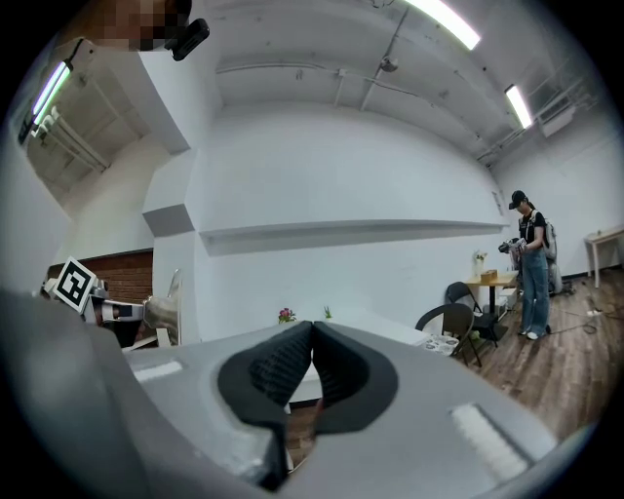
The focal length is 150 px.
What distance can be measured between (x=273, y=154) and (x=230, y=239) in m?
0.79

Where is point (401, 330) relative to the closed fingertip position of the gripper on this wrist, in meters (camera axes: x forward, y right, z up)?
(0.564, 0.483, -0.400)

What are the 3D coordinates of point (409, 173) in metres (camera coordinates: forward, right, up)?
(1.312, 1.015, 0.788)

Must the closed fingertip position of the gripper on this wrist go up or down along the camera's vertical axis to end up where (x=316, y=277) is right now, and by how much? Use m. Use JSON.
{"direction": "down", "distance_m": 0.173}

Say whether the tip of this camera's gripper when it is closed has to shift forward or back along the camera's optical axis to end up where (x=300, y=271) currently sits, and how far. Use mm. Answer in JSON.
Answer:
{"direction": "forward", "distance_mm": 997}

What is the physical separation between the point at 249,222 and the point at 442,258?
1.96 m

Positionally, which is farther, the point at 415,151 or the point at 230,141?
the point at 415,151

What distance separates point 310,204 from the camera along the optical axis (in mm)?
1051

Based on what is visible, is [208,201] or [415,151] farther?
[415,151]

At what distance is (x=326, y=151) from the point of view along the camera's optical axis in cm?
119.4

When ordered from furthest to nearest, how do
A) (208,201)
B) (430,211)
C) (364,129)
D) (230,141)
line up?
(364,129) → (430,211) → (230,141) → (208,201)

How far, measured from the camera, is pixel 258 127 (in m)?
1.16

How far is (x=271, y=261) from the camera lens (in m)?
1.08

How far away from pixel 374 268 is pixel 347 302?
14.73 inches

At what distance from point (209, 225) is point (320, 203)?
0.82 m

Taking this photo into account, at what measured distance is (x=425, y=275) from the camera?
1.27 meters

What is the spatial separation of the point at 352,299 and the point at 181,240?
4.444 feet

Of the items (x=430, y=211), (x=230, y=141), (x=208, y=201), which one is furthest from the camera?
(x=430, y=211)

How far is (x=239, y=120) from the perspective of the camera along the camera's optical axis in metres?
1.16

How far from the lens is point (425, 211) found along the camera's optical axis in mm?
1231

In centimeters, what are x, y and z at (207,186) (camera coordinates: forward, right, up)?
(96.3, -84.0, 48.3)

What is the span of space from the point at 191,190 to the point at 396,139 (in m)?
2.17

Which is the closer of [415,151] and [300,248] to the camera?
[300,248]

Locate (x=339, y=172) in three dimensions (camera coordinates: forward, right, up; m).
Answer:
(1.157, 0.220, 0.634)

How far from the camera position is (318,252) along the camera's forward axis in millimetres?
1153

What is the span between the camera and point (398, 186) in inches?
48.65

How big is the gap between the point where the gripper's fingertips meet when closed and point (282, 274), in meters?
1.01
